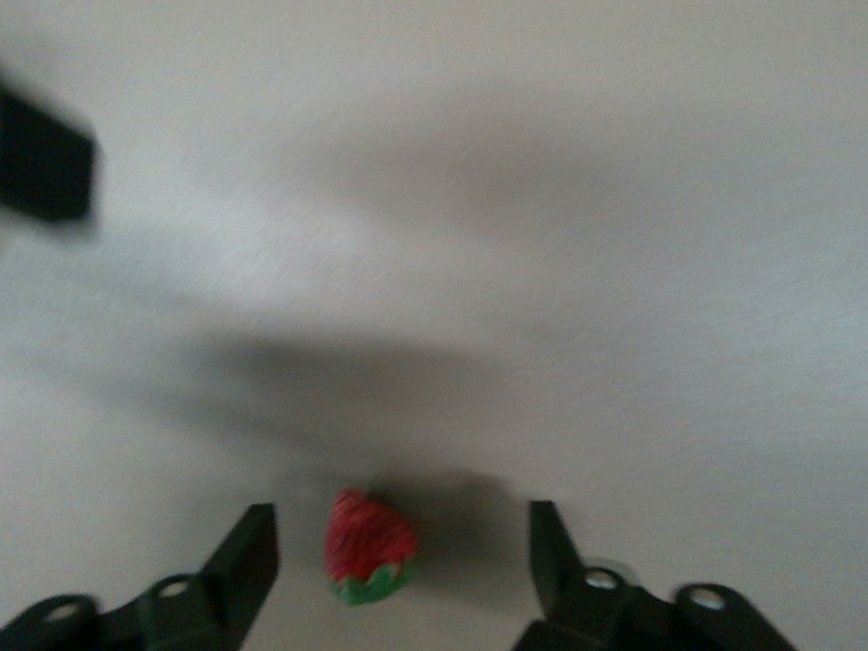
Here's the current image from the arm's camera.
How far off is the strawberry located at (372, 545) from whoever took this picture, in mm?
About 168mm.
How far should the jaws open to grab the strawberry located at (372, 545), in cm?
About 3.0cm.
